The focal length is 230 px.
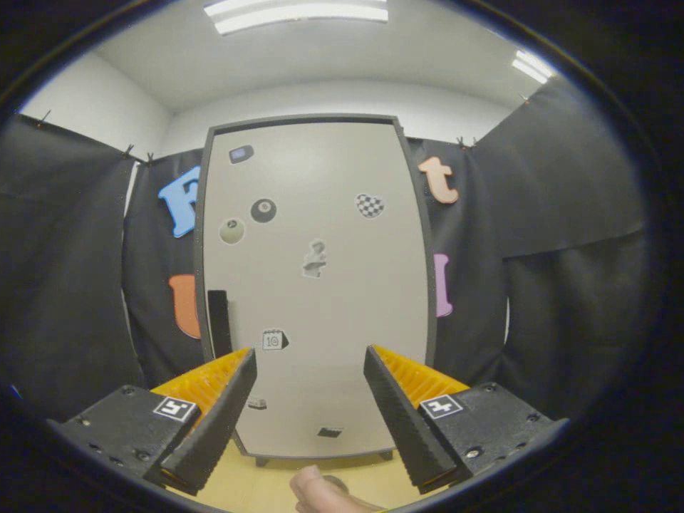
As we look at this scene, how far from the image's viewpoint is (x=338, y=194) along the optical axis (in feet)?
1.21

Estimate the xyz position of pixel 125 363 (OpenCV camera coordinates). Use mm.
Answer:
(-918, 556, 539)

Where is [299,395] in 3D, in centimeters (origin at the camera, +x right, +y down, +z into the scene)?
(-6.1, 27.4, 32.1)

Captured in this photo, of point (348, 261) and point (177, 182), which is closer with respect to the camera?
point (348, 261)

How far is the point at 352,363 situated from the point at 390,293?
0.14 metres

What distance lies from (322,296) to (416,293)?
155 mm

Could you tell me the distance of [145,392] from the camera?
0.05m

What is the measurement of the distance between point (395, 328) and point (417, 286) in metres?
0.09

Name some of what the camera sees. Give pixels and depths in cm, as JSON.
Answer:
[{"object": "black ball", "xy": [263, 211], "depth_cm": 35.3}, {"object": "pale ball", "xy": [231, 230], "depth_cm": 34.4}, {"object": "checkered heart", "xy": [369, 204], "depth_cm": 37.3}]

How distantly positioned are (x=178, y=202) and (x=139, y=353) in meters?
0.86

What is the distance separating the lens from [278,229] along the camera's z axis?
13.89 inches

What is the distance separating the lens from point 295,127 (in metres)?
0.37

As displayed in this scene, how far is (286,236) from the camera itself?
1.158 ft

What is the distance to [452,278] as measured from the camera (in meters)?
1.03

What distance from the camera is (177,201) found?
2.707 feet

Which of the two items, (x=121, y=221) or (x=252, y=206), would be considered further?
(x=121, y=221)

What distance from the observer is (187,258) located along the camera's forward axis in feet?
2.67

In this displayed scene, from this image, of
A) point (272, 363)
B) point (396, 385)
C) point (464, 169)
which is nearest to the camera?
point (396, 385)
